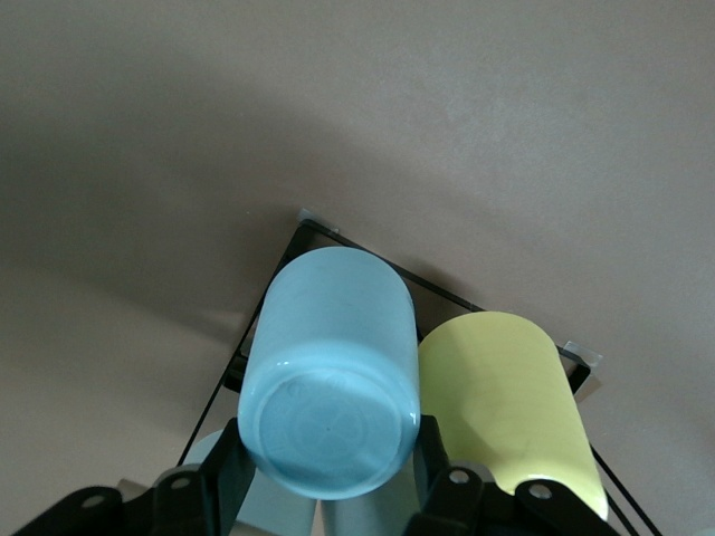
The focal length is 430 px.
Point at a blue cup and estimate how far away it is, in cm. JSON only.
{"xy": [331, 375], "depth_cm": 12.5}
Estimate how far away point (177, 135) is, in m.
0.257
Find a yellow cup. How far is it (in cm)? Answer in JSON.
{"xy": [509, 407], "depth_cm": 16.5}
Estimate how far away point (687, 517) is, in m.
0.372
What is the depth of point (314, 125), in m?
0.257
